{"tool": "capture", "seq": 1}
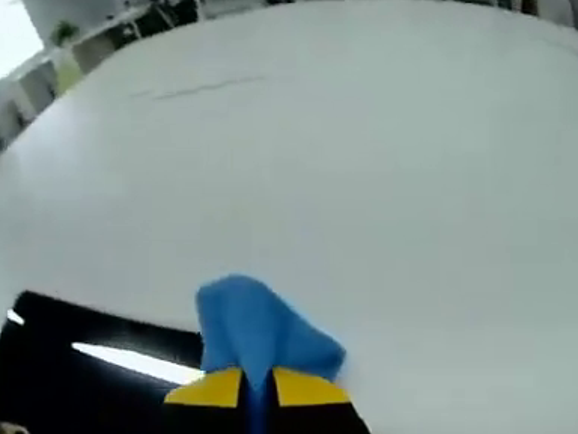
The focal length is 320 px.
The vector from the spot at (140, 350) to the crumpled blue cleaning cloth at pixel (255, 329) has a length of 116mm.
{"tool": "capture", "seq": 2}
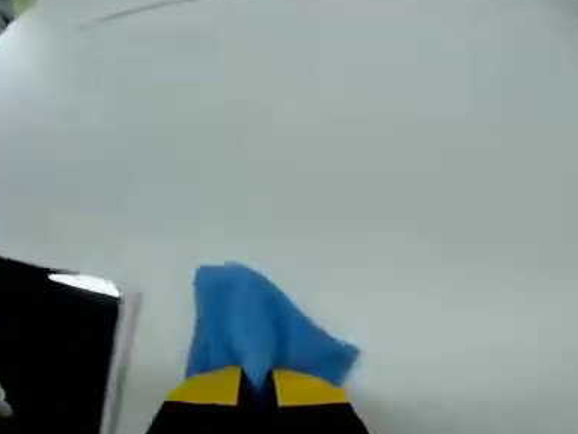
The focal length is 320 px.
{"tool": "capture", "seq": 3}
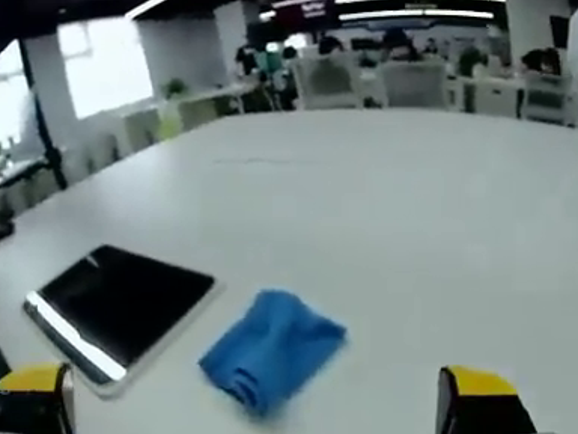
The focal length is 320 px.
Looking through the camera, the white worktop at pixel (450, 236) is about 333mm away.
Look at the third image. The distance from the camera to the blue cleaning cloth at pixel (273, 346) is 204mm.
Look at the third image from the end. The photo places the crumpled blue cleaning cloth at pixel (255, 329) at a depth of 106mm.
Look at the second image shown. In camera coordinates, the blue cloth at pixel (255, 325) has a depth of 106mm.
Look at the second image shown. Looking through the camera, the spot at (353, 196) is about 177mm away.
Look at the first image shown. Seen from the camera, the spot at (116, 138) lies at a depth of 403mm.
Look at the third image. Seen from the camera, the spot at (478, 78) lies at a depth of 2244mm.
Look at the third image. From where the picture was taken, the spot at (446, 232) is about 338mm away.
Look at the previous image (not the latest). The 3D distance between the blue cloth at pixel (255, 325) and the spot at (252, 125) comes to 142mm.
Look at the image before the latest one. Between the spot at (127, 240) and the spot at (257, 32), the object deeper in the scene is the spot at (257, 32).
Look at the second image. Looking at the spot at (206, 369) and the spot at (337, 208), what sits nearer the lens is the spot at (206, 369).
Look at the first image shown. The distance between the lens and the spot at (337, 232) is 223mm.
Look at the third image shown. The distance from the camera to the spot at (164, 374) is 207mm.
